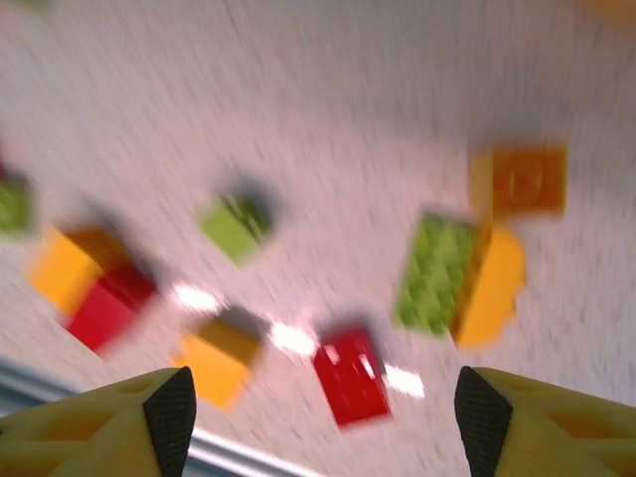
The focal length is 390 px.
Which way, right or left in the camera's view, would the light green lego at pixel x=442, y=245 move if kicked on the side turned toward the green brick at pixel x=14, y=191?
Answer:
right
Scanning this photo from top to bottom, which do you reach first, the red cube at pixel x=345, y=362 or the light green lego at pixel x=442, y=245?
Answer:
the light green lego
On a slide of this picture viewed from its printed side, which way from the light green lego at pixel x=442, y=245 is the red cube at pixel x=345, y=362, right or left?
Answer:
left
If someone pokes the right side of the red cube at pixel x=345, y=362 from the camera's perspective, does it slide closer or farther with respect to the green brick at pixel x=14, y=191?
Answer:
closer
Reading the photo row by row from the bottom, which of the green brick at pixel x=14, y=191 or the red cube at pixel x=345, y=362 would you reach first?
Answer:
the red cube
